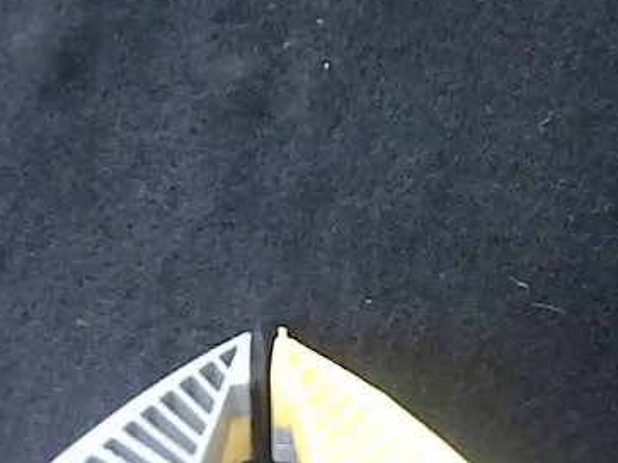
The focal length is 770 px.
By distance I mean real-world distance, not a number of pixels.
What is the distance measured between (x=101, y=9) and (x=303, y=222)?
2.03 inches

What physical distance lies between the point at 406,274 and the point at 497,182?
21 mm

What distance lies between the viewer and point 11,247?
0.135 m

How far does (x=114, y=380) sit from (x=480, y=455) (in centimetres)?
6.3

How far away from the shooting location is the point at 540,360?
0.128m

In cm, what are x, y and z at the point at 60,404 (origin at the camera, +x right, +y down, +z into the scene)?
(-4.3, 3.0, 13.3)

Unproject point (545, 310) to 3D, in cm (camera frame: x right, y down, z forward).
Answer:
(3.9, 1.3, 12.8)

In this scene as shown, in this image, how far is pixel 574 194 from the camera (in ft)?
0.417

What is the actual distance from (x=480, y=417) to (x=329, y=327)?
29 mm

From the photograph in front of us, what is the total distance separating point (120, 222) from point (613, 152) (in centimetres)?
8.3

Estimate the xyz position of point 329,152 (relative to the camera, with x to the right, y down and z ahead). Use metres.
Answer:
(0.003, -0.013, 0.131)

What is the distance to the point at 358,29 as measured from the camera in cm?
13.0

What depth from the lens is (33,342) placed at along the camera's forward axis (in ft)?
0.438

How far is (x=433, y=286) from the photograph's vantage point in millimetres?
129

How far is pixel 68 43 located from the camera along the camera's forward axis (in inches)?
5.32

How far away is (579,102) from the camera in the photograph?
12.7 centimetres

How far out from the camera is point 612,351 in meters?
0.128
